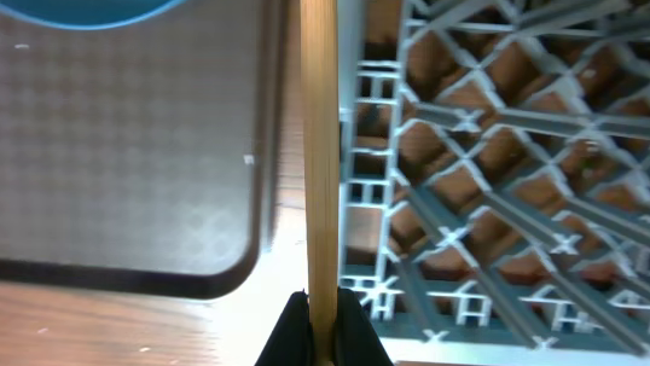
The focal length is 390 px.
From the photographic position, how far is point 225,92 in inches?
9.95

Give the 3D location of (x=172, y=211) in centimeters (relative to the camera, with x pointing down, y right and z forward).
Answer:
(2.0, -10.7, 27.1)

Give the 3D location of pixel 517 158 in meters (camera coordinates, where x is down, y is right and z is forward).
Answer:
(-0.016, 0.128, 0.262)

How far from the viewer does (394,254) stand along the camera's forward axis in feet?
0.867

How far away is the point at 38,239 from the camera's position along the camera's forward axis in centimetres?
27.6

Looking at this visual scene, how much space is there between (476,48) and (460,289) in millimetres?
156

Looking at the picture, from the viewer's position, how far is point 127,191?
268 millimetres

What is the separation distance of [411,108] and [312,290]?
0.610 ft

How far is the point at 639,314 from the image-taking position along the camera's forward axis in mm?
278

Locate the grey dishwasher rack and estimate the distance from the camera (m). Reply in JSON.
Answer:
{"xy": [512, 207], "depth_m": 0.224}

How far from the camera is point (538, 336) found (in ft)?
0.628

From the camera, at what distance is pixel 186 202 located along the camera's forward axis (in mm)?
270

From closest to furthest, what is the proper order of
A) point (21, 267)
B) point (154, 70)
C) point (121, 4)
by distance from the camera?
point (121, 4) < point (154, 70) < point (21, 267)

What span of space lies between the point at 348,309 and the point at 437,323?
13.1cm

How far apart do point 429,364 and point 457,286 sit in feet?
0.249

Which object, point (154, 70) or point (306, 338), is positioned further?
point (154, 70)

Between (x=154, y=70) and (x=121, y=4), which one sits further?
(x=154, y=70)

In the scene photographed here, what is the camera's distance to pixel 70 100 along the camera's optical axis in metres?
0.253
